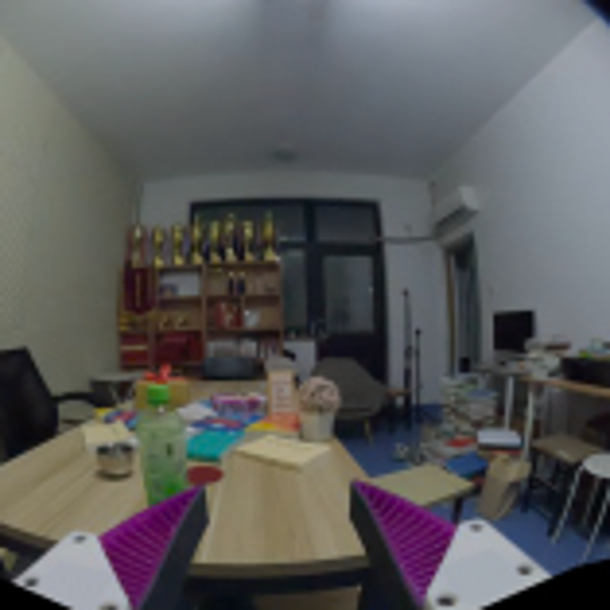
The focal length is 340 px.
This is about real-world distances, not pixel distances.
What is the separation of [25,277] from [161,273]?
6.372 ft

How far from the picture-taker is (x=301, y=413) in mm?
818

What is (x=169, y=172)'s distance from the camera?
3692mm

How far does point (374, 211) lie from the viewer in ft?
13.552

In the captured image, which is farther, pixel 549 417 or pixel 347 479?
pixel 549 417

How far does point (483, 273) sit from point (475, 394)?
4.911 feet

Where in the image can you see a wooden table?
[17, 499]

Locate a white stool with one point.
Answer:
(604, 468)

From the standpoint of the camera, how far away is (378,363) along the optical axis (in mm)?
3938

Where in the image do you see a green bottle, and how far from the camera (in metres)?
[161,448], 0.364 metres

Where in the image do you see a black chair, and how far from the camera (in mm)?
[17, 394], 1237 mm

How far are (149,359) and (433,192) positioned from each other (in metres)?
4.092

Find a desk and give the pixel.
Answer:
(604, 390)

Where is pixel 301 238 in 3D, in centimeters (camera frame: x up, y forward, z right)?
(78.8, 398.1, -3.8)

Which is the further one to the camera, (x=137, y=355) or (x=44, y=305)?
(x=137, y=355)

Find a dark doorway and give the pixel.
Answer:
[339, 293]

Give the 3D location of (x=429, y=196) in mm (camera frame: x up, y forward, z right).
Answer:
(1515, 4230, 1685)

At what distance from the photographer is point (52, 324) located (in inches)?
80.14

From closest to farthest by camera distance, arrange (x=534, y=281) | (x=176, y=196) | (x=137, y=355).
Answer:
(x=534, y=281) < (x=137, y=355) < (x=176, y=196)

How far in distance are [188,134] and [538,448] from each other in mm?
3750

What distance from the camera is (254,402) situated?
113.2cm

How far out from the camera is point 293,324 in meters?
3.871

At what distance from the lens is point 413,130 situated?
119.30 inches
